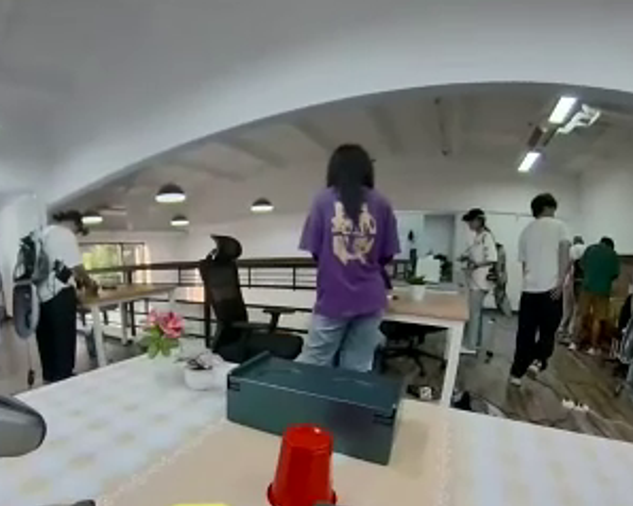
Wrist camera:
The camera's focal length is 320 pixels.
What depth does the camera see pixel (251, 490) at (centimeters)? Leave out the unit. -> 27.6
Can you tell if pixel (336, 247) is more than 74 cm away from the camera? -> Yes.
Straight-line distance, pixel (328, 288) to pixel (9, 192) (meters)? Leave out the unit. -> 4.474
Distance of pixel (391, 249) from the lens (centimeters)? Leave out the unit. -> 162.2
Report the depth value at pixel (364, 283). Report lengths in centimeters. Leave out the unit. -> 157.1
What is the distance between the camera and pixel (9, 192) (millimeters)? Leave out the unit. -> 3157
